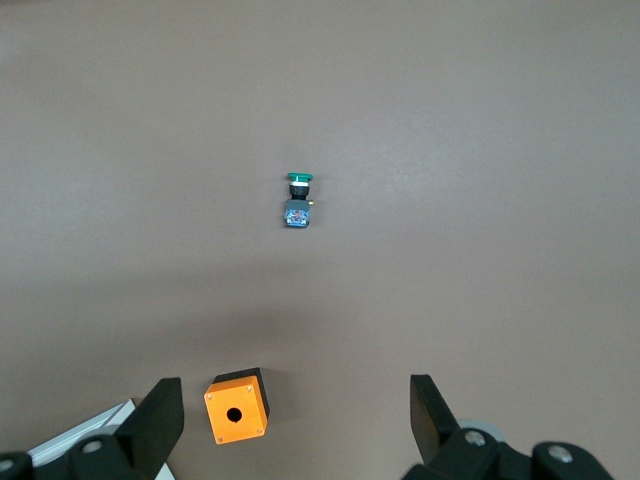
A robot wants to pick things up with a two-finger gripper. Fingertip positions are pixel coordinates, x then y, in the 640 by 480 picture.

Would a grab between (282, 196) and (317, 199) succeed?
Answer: Yes

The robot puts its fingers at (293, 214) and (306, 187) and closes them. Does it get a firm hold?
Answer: No

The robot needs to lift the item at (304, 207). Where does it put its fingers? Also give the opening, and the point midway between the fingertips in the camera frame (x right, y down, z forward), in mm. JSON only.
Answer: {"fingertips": [[280, 198], [317, 202]], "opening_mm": 56, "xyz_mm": [-34, -62, 578]}

